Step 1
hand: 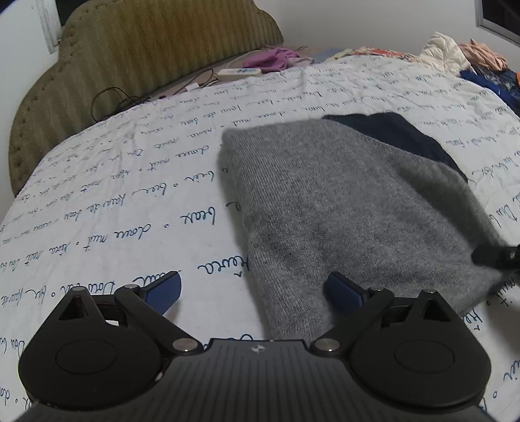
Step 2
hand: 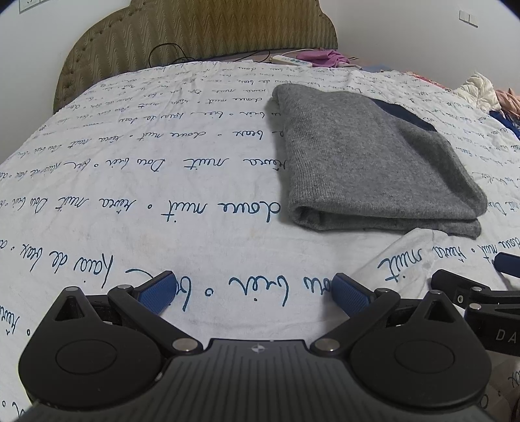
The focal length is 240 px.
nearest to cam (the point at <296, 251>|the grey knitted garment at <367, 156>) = the point at <296, 251>
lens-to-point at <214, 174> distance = 22.2 centimetres
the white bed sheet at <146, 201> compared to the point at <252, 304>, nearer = the point at <252, 304>
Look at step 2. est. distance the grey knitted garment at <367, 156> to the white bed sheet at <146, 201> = 20.3 centimetres
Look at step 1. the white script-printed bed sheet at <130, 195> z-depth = 28.2 centimetres
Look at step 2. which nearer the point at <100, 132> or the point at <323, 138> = the point at <323, 138>
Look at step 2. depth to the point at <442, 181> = 20.0 centimetres
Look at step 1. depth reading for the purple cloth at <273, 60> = 82.4 centimetres
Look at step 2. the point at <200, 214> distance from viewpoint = 18.4 centimetres
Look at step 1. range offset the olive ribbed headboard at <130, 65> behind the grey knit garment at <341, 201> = 61.0 centimetres
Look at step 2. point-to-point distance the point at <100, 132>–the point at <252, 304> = 35.1 centimetres
